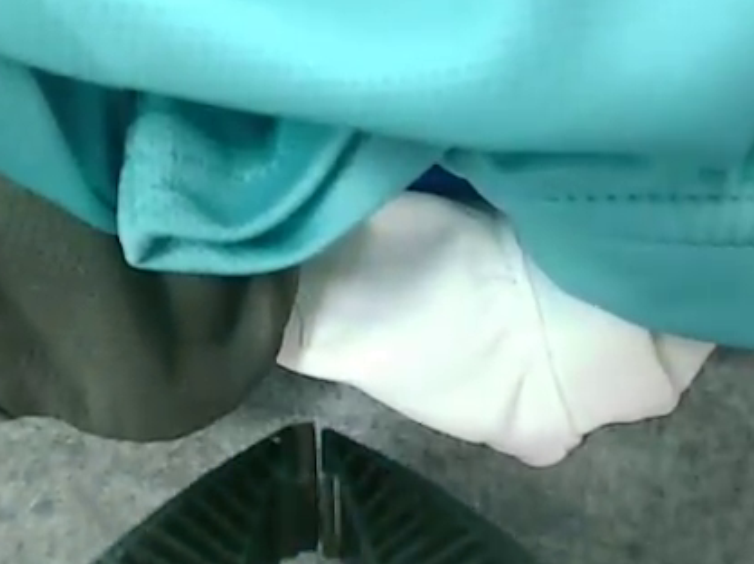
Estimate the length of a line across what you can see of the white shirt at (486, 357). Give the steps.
Physical size ≈ 3.5 cm
Opposite edges: (454, 435), (527, 260)
Size in the image = sqrt((527 - 454)^2 + (435 - 260)^2) = 190 px
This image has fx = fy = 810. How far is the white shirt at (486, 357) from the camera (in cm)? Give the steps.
Distance = focal length * physical size / size in the image = 810 * 3.5 / 190 = 14.9 cm
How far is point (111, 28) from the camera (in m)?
0.079
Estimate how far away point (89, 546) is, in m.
0.152
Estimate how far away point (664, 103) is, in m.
0.087
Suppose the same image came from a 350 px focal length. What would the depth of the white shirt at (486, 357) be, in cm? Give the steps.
Distance = focal length * physical size / size in the image = 350 * 3.5 / 190 = 6.4 cm
